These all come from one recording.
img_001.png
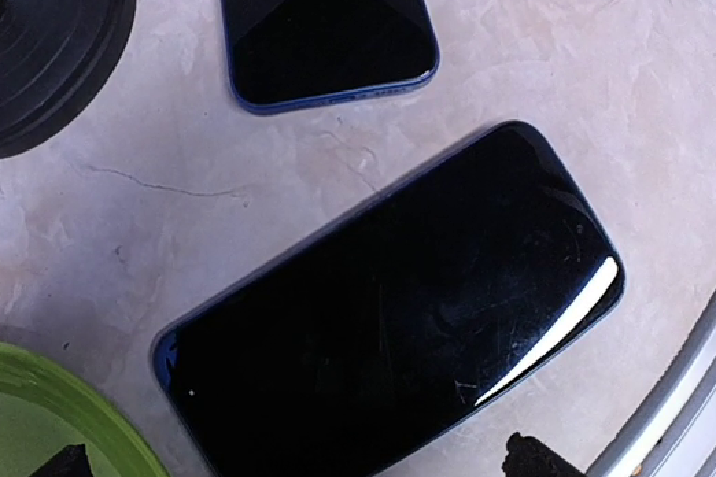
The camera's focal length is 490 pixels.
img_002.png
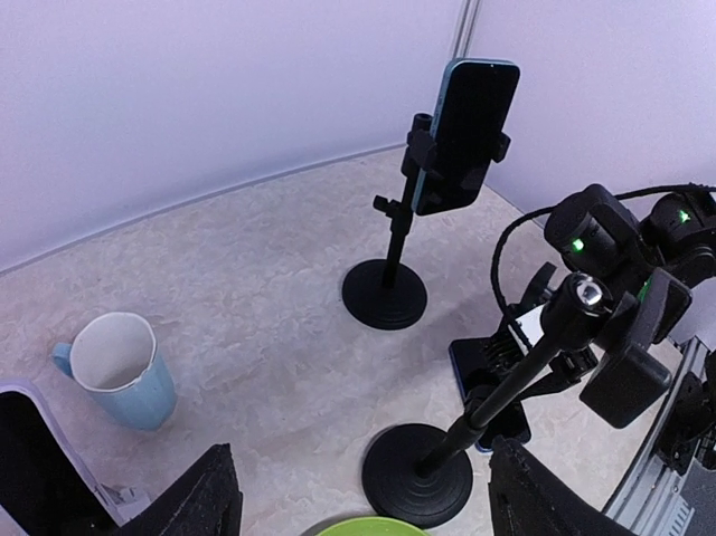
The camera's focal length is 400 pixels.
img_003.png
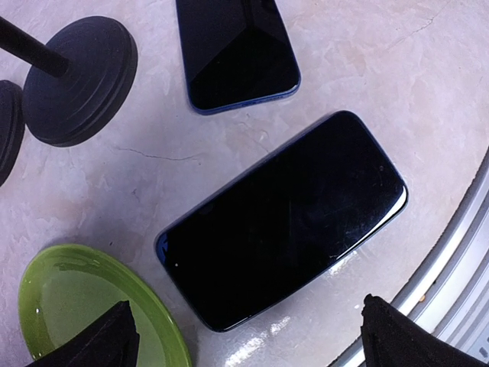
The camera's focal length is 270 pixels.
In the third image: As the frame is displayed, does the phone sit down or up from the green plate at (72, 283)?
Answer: up
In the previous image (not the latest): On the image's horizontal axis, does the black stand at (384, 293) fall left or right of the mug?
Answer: right
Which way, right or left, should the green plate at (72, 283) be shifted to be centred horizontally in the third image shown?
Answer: right
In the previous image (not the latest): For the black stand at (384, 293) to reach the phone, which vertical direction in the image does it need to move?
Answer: up
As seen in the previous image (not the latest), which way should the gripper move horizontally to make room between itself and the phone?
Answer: left
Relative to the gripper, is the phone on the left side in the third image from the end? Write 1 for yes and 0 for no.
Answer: 0
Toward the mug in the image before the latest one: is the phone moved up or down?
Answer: down
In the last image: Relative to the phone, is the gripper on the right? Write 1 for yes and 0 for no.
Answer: 0
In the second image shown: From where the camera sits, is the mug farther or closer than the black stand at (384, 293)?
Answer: closer
